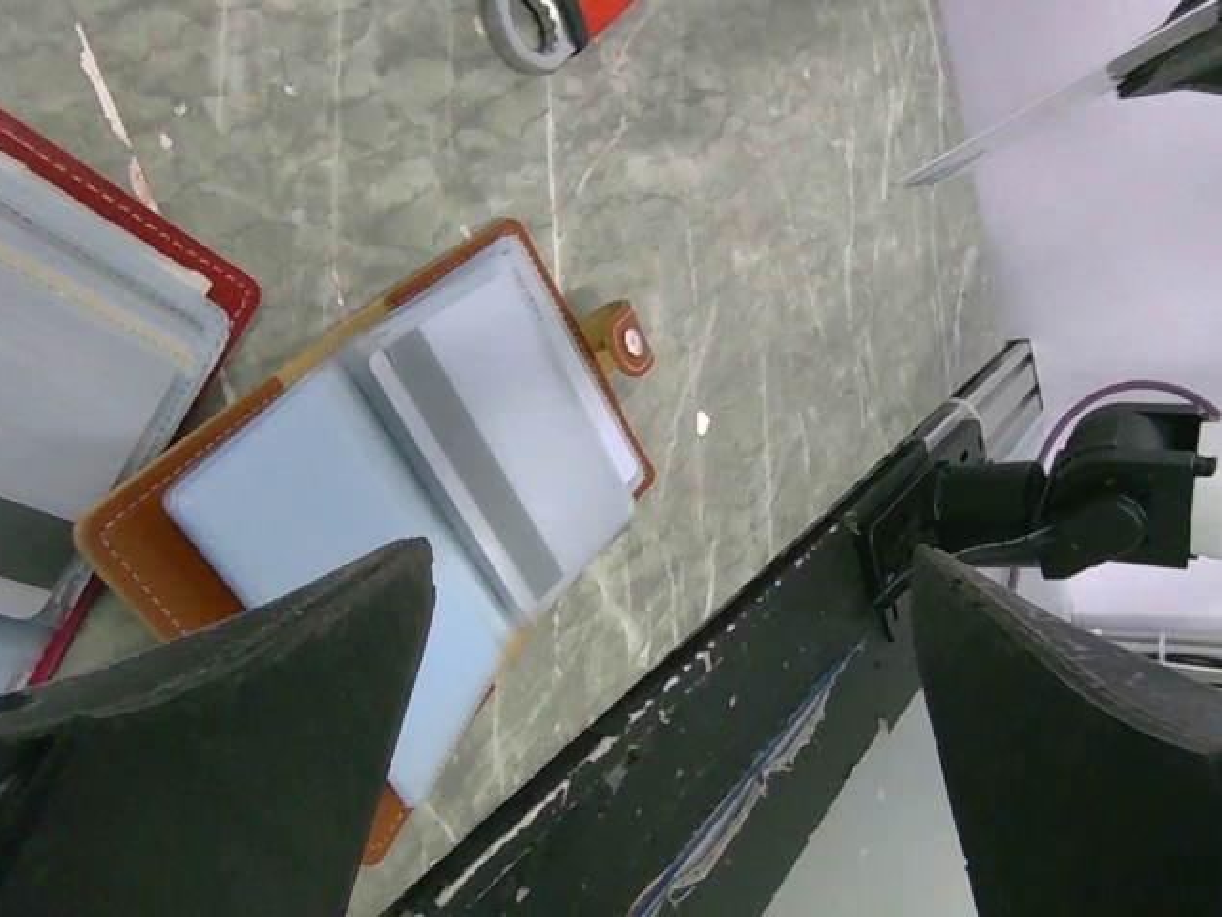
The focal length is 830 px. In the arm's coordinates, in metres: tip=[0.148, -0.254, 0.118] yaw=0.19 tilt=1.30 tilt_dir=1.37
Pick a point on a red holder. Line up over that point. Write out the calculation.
Red holder: at (67, 365)
Spot straight below the gripper: (343, 579)
Offset right in the image: about -0.071 m
Offset up in the image: about 0.035 m
Image right, in the arm's axes = (cos(yaw), sin(yaw)) = (cos(0.19), sin(0.19)) = (0.982, 0.189)
Image up, in the arm's axes = (-sin(yaw), cos(yaw)) = (-0.189, 0.982)
Move = offset right * image right + offset up * image up = -0.071 * (0.982, 0.189) + 0.035 * (-0.189, 0.982) = (-0.076, 0.021) m
Target = tip + move = (0.148, -0.254) + (-0.076, 0.021) = (0.072, -0.233) m
Distance to move = sqrt((-0.076)^2 + 0.021^2) = 0.079 m
Lined up to begin with (within 0.02 m)? 0.079 >= 0.02, so no
